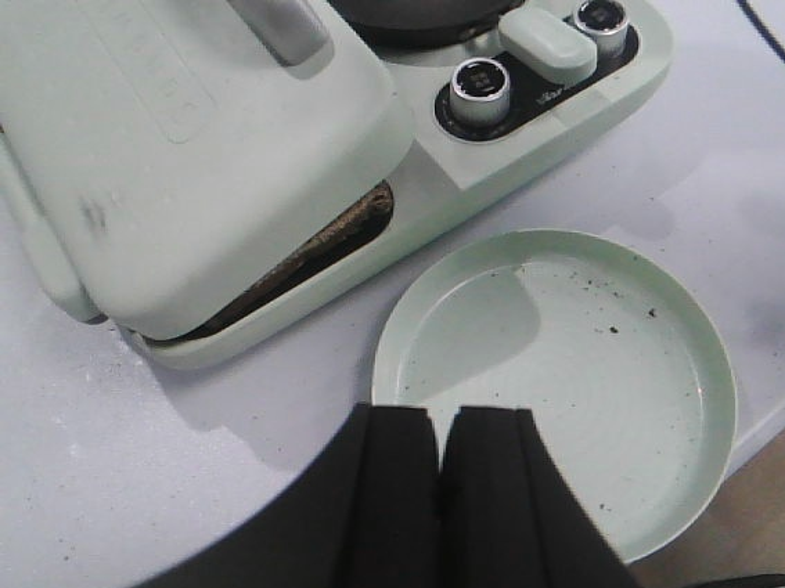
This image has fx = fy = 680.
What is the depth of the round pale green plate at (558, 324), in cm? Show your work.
Physical size ≈ 18.3 cm
Edge pixels: (423, 275), (726, 467)
Size in pixels = √((726 - 423)² + (467 - 275)²) = 359 px
Depth = focal length × physical size / size in pixels = 680 × 18.3 / 359 = 34.7 cm
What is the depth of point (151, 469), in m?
0.360
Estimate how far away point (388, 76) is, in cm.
29.4
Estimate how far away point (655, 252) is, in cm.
40.7
